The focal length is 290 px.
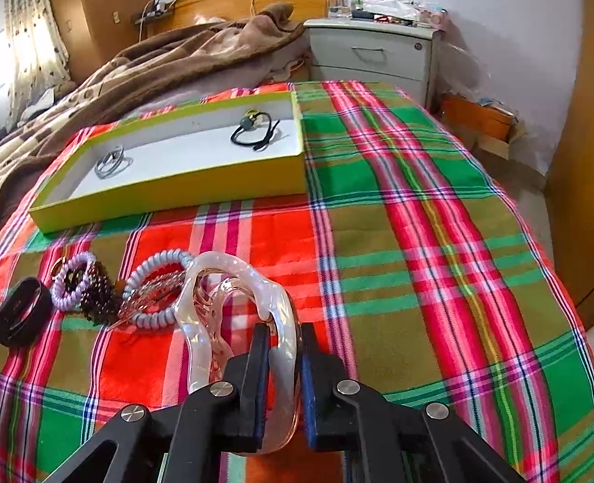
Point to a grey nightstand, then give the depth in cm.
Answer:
[372,53], 72.6 cm

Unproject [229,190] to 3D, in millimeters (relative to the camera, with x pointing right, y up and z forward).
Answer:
(-50, 38, 210)

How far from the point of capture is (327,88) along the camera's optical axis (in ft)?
1.261

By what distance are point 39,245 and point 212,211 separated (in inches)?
7.73

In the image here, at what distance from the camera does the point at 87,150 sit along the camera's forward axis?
0.300 metres

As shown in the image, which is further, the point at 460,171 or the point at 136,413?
the point at 460,171

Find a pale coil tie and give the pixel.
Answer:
(156, 269)

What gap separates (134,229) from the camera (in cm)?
20.4

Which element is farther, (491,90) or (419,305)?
(491,90)

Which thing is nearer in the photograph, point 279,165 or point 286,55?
point 279,165

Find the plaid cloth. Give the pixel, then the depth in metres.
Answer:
(424,226), 0.186 metres

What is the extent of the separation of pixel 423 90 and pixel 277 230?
81.6 cm

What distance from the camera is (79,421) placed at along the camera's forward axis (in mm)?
101

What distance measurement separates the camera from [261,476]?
0.301ft

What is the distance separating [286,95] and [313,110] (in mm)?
47

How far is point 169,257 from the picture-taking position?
171 mm

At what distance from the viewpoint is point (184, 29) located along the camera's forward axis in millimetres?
1089

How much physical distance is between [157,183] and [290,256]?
0.115m

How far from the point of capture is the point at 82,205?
0.200 meters

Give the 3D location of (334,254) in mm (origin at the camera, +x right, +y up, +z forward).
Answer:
(23, -8, 175)
